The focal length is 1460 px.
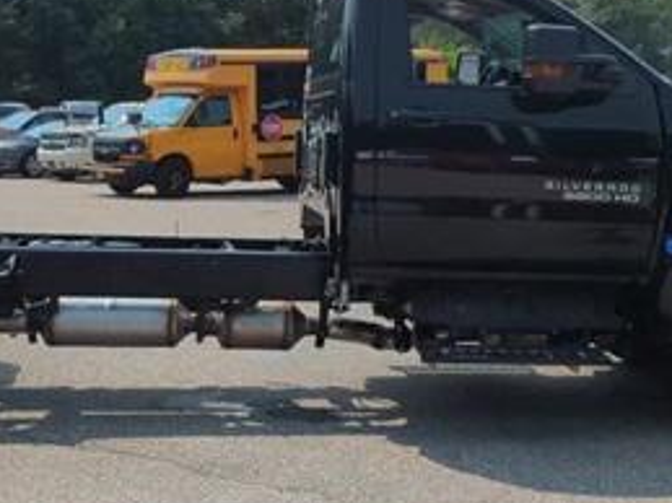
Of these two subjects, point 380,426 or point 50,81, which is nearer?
point 380,426

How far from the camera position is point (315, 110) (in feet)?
27.1

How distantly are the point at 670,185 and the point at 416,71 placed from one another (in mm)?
1389

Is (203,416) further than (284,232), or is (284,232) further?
(284,232)

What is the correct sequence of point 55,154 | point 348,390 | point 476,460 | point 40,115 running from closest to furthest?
point 476,460, point 348,390, point 55,154, point 40,115

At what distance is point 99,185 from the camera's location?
2962 cm

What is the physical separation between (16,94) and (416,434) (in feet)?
182

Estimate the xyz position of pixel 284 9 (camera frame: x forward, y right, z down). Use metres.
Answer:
(66.94, -2.38, -11.13)

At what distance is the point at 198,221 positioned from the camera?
64.3ft

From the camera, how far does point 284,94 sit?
85.7 ft

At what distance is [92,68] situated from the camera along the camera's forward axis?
199 ft

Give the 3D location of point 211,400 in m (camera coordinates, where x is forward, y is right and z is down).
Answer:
(8.22, -0.70, 0.84)

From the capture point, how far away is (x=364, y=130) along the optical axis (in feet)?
23.9

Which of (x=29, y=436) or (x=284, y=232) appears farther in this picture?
(x=284, y=232)

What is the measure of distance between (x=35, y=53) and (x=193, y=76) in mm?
36381

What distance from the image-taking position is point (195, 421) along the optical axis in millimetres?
7693

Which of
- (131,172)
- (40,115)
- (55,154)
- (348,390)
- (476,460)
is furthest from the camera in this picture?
(40,115)

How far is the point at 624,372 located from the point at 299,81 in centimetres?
1766

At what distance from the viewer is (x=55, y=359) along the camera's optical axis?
9.42 m

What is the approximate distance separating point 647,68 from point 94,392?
3.54 meters

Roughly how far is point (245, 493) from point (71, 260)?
5.96 feet

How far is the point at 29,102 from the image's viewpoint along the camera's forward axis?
60857 mm

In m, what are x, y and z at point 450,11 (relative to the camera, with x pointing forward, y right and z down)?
(7.61, 0.59, -1.24)
